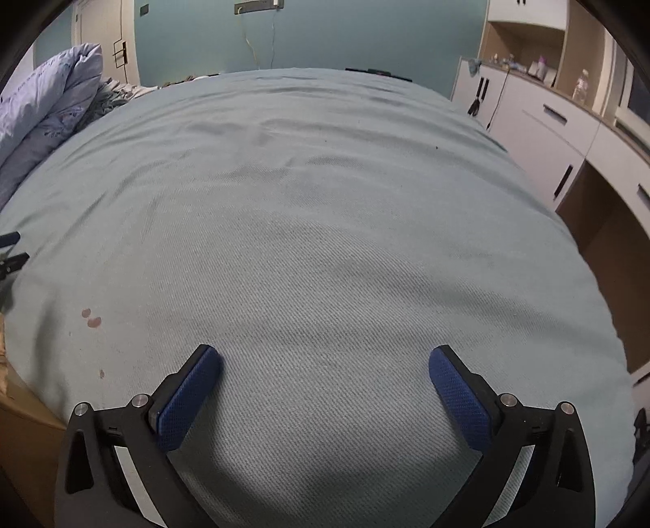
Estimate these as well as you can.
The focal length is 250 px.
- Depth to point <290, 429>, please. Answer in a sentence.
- The distance from the camera to point <290, 429> is 8.7 cm.
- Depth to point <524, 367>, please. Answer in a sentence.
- The distance from the camera to point <524, 367> is 10.2 cm.
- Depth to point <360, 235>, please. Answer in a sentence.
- The distance from the camera to point <360, 235> is 14.9 cm.
